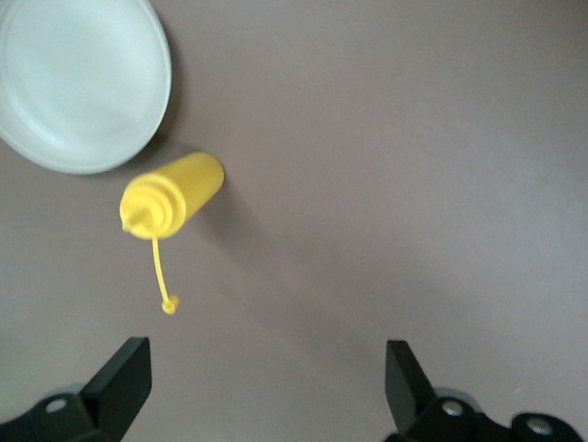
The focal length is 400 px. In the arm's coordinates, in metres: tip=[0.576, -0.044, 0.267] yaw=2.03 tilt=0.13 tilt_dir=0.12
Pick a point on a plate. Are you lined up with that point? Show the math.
Plate: pixel (68, 58)
Going straight down, the gripper lands at: (296, 197)
Offset right in the picture ≈ -0.226 m
Offset up in the picture ≈ 0.142 m
Picture right, in the arm's axes = (cos(yaw), sin(yaw)) = (cos(2.03), sin(2.03)) = (-0.443, 0.896)
Picture up, in the arm's axes = (-sin(yaw), cos(yaw)) = (-0.896, -0.443)
Move = offset right × picture right + offset up × picture up = -0.226 × (-0.443, 0.896) + 0.142 × (-0.896, -0.443) = (-0.027, -0.265) m
Goal = tip + move = (0.576, -0.044) + (-0.027, -0.265) = (0.549, -0.309) m
Distance to move = √((-0.027)² + (-0.265)²) = 0.266 m
Lined up (within 0.02 m)? 0.266 ≥ 0.02, so no
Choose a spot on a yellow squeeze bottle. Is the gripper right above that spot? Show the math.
Yellow squeeze bottle: pixel (160, 199)
Going straight down, the gripper lands at: (296, 197)
Offset right in the picture ≈ -0.086 m
Offset up in the picture ≈ 0.035 m
Picture right, in the arm's axes = (cos(yaw), sin(yaw)) = (cos(2.03), sin(2.03)) = (-0.443, 0.896)
Picture up, in the arm's axes = (-sin(yaw), cos(yaw)) = (-0.896, -0.443)
Move = offset right × picture right + offset up × picture up = -0.086 × (-0.443, 0.896) + 0.035 × (-0.896, -0.443) = (0.007, -0.093) m
Goal = tip + move = (0.576, -0.044) + (0.007, -0.093) = (0.583, -0.137) m
Distance to move = √(0.007² + (-0.093)²) = 0.093 m
Lined up (within 0.02 m)? 0.093 ≥ 0.02, so no
